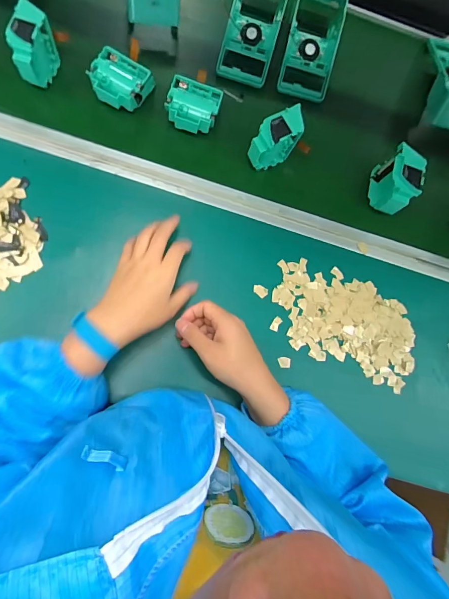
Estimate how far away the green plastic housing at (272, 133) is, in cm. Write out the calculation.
Endpoints: (300, 103), (254, 169)
True span ≈ 11.4 cm
Span in the image = √((300 - 254)² + (169 - 103)²) = 80 px
Focal length ≈ 350 px
Distance from the camera = focal length × true span / span in the image = 350 × 11.4 / 80 = 49.9 cm
